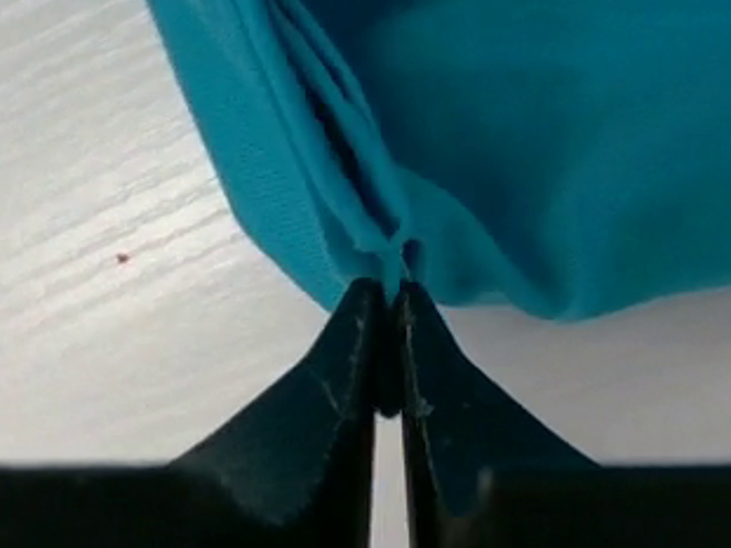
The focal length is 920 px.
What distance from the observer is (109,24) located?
17.0 cm

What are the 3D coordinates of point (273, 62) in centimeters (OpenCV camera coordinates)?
(-1.5, -3.4, 14.6)

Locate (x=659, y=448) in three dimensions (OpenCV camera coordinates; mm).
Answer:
(61, 36, 194)

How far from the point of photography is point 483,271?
0.168 metres

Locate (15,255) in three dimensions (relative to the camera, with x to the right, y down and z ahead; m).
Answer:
(-0.071, -0.004, 0.188)

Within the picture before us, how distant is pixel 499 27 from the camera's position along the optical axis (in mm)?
159

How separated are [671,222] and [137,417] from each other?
116 millimetres

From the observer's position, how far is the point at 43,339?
0.637ft

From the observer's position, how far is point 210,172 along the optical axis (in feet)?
0.587

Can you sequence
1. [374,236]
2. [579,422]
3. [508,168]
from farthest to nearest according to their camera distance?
1. [508,168]
2. [374,236]
3. [579,422]

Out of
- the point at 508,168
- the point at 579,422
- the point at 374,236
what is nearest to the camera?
the point at 579,422

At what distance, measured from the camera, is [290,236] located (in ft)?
0.570

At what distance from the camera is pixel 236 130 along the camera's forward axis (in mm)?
166

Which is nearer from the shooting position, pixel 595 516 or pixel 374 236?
pixel 595 516

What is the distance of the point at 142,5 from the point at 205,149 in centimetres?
2.9

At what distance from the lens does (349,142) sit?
14.9 cm

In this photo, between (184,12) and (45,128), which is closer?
(184,12)

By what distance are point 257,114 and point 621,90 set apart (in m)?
0.064

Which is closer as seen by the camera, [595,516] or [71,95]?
[595,516]

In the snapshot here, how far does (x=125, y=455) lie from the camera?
0.664ft

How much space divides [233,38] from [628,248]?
0.263 ft

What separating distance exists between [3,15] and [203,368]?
80 mm
